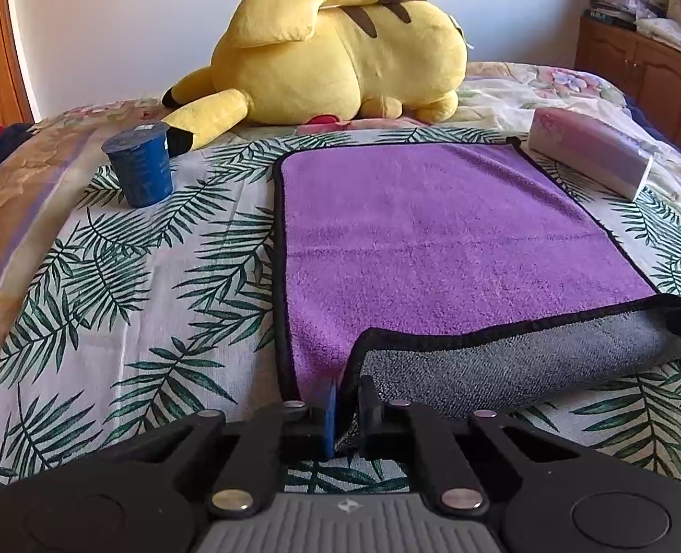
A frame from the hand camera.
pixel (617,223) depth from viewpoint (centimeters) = 30.3
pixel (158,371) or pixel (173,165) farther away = pixel (173,165)
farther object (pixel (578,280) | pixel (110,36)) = pixel (110,36)
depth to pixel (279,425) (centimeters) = 8.7
